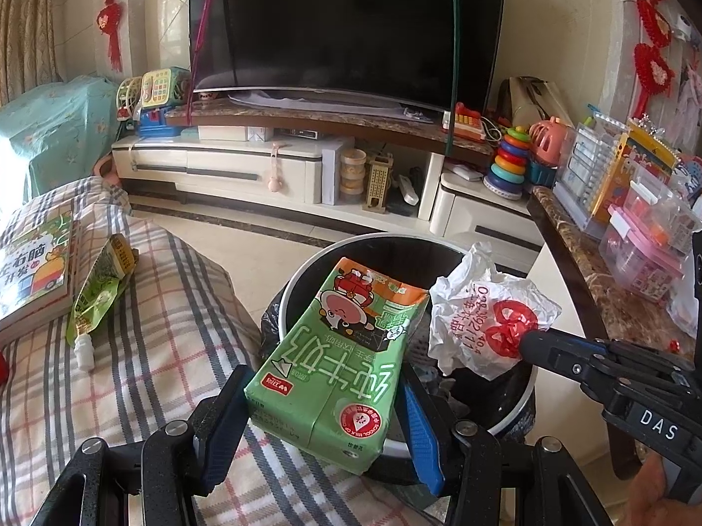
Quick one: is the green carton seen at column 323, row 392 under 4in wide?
Yes.

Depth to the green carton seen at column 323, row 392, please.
It's 100mm away.

